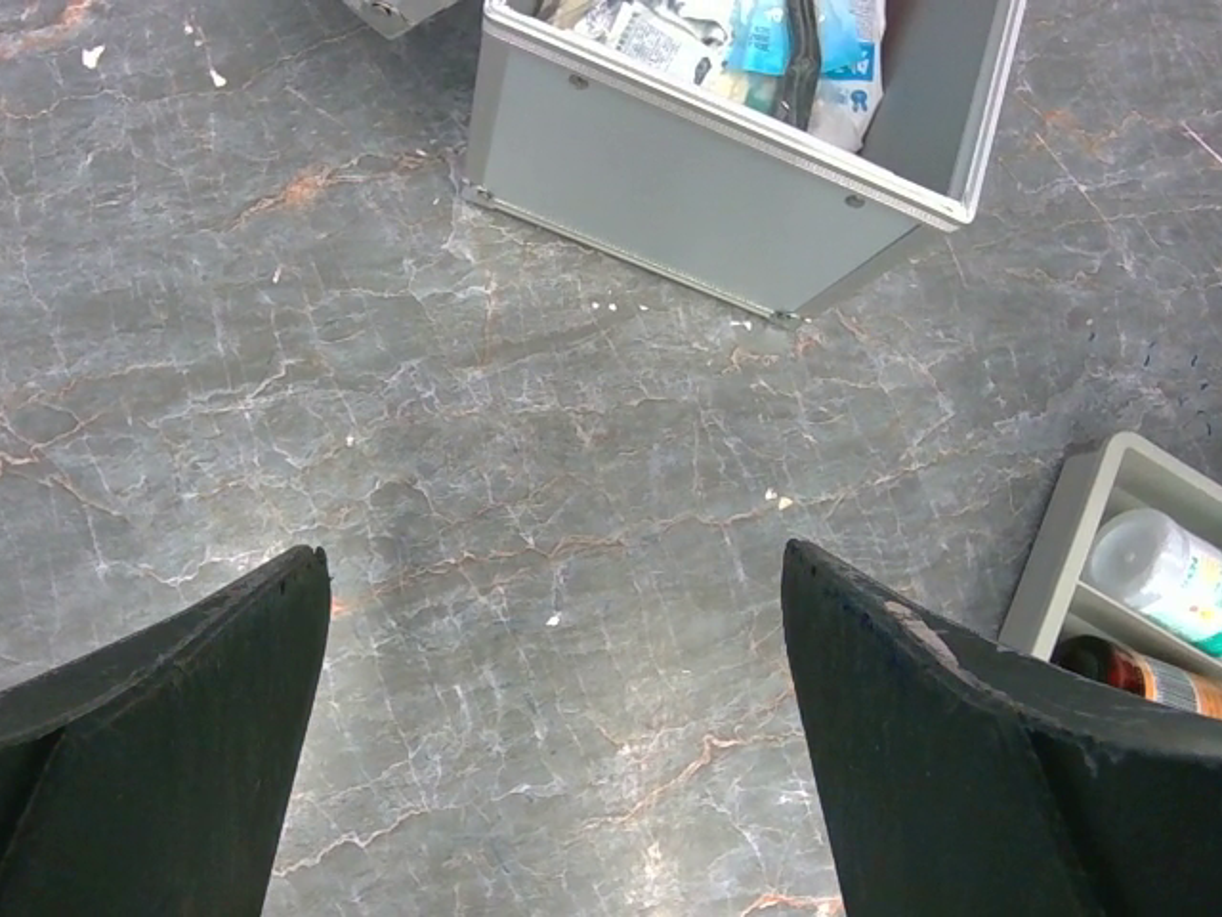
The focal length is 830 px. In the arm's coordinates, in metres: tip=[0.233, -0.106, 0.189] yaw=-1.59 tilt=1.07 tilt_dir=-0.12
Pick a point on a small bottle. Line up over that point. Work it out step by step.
Small bottle: at (1194, 591)
Spot straight below the gripper: (470, 587)
Gap right in the image ≈ 0.289 m
Gap up in the image ≈ -0.003 m
Image right, in the arm's axes = (cos(yaw), sin(yaw)) = (cos(-1.59), sin(-1.59)) = (-0.019, -1.000)
Image up, in the arm's axes = (-sin(yaw), cos(yaw)) = (1.000, -0.019)
Move = gap right × image right + gap up × image up = 0.289 × (-0.019, -1.000) + (-0.003) × (1.000, -0.019) = (-0.008, -0.289) m
Target = tip + move = (0.233, -0.106) + (-0.008, -0.289) = (0.225, -0.395) m
Length of the move = √((-0.008)² + (-0.289)²) = 0.289 m
Lined up to begin with (within 0.02 m)? 0.289 ≥ 0.02, so no
